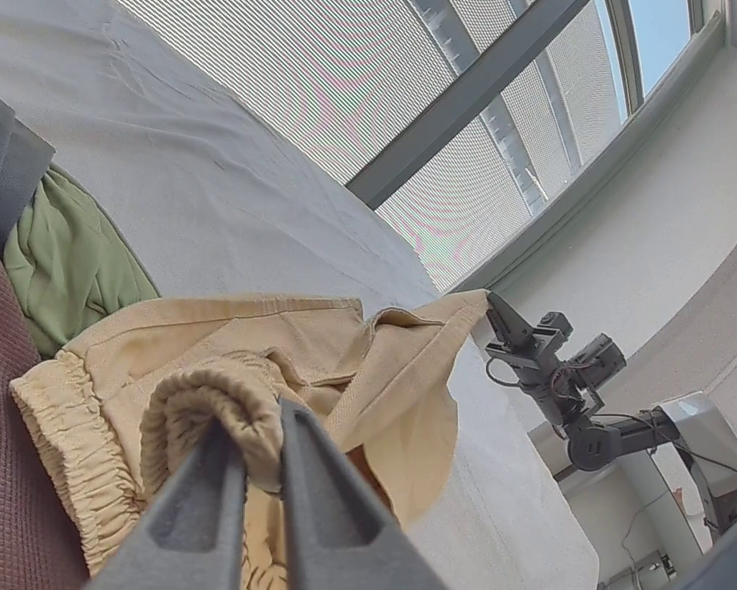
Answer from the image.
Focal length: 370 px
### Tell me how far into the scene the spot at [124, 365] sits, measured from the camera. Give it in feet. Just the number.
0.5

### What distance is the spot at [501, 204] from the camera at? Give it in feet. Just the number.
6.4

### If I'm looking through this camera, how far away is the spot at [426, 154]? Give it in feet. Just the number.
4.8

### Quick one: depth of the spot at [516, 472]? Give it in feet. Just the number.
2.5

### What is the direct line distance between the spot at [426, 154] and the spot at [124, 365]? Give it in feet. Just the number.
4.9

